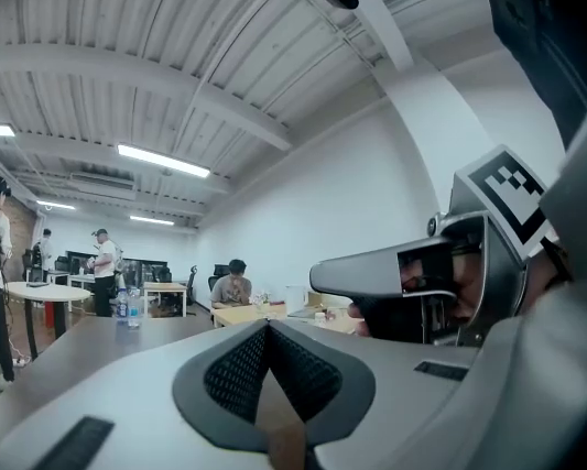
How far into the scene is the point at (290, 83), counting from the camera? 1.50 m.
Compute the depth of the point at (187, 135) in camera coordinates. 1.97 m.
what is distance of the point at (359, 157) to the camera 1.64 m.
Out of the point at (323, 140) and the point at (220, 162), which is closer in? The point at (323, 140).
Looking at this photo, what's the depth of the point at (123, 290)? 0.65 m.
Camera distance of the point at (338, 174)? 1.80 m.
